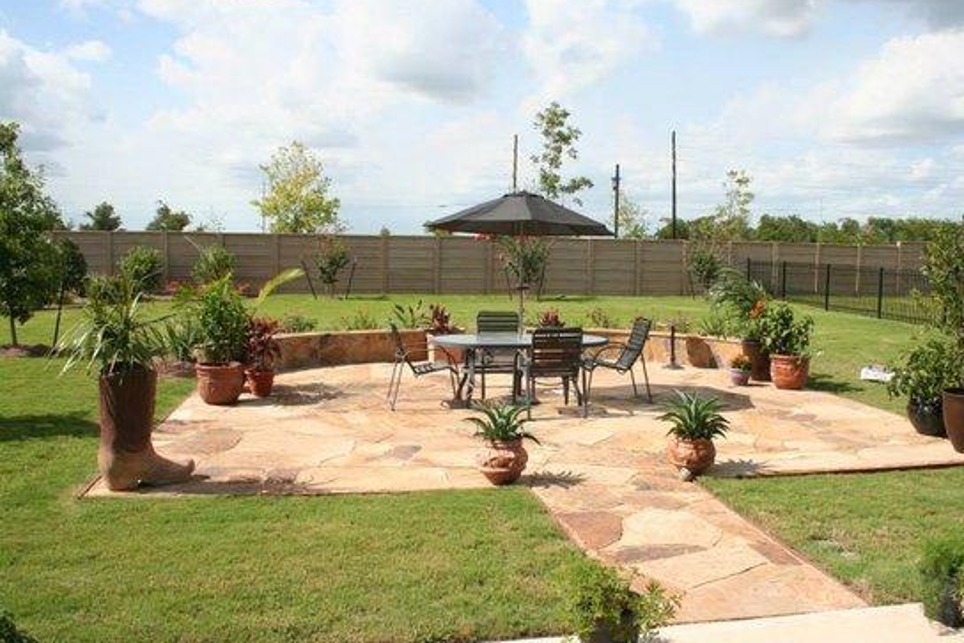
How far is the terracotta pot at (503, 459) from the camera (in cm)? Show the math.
Endpoints: (480, 462), (527, 462)
Real span ~ 30.3 cm
Apparent span = 527 - 480 = 47 px
Focal length ~ 870 px
Depth = focal length * real span / apparent span = 870 * 30.3 / 47 = 560.9 cm
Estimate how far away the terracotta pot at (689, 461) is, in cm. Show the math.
Endpoints: (669, 455), (716, 455)
Real span ~ 31.5 cm
Apparent span = 716 - 669 = 47 px
Depth = focal length * real span / apparent span = 870 * 31.5 / 47 = 583.1 cm
